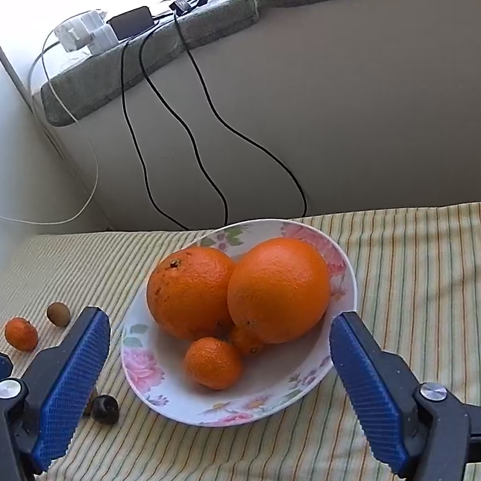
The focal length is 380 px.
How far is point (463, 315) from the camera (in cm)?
20.3
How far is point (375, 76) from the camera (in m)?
0.373
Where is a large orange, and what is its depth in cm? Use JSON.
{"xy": [280, 283], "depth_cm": 20.7}
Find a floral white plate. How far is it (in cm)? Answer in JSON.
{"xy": [280, 375], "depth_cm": 21.7}
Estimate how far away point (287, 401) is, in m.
0.185
